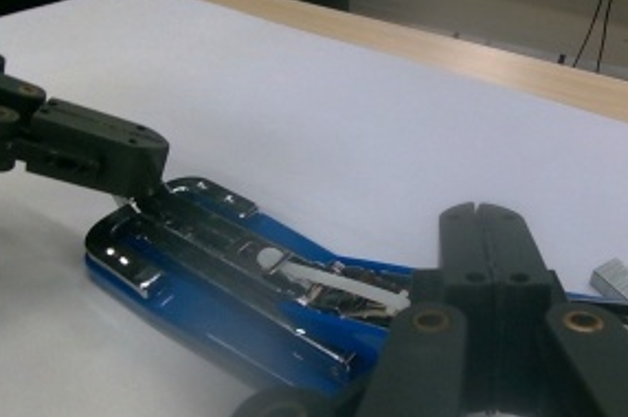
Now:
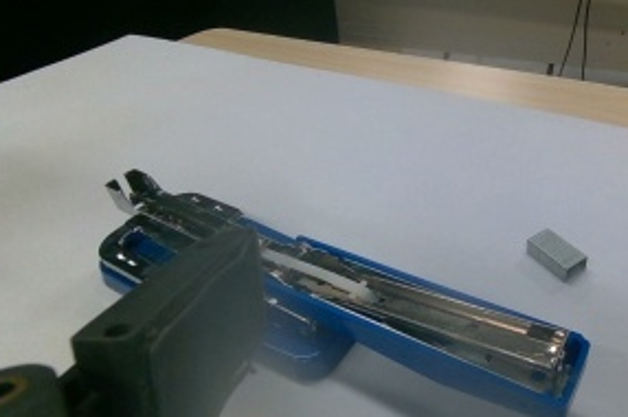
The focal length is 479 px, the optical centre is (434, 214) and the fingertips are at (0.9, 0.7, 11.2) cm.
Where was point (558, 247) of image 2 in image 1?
out of view
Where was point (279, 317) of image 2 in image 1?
[305, 349]
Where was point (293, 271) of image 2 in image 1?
[324, 288]
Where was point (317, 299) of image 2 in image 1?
[350, 321]
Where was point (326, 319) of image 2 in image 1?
[361, 348]
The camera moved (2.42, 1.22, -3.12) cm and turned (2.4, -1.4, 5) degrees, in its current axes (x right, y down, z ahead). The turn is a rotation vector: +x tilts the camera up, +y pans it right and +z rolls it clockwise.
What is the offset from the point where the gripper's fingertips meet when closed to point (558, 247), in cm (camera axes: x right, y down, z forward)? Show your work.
In image 1: out of view, so can't triangulate
Estimated depth ~ 20.5 cm
Right of the camera = (x - centre x) * depth / focal length = (558 - 434) * 20.5 / 479 = 5.3 cm
Down from the camera = (y - centre y) * depth / focal length = (247 - 214) * 20.5 / 479 = 1.4 cm
Offset = (right, down, depth) - fingertips = (5.3, 1.4, 20.5) - (0.9, 0.7, 11.2) = (4.4, 0.7, 9.3) cm
Between the fingers? no
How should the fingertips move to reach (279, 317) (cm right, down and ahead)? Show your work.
In image 1: (305, 349)
Lens distortion: small
With the camera's turn undone = (305, 349) rotated by (-2.4, 1.4, -5) degrees = (329, 380)
Disparity in y = 380 - 317 = 63 px
Pixels from centre = 380 - 214 = 166 px
Depth = (focal length * move down - pixels from centre * move ahead) / disparity = (479 * 1.22 - 166 * (-3.12)) / 63 = (584.38 - (-517.92)) / 63 = 1102.3 / 63 = 17.5 cm
Right of the camera = (x - centre x) * depth / focal length = (279 - 434) * 17.5 / 479 = -5.7 cm
Down from the camera = (y - centre y) * depth / focal length = (317 - 214) * 17.5 / 479 = 3.8 cm
Offset = (right, down, depth) - fingertips = (-5.7, 3.8, 17.5) - (0.9, 0.7, 11.2) = (-6.6, 3.1, 6.3) cm
Between the fingers? no
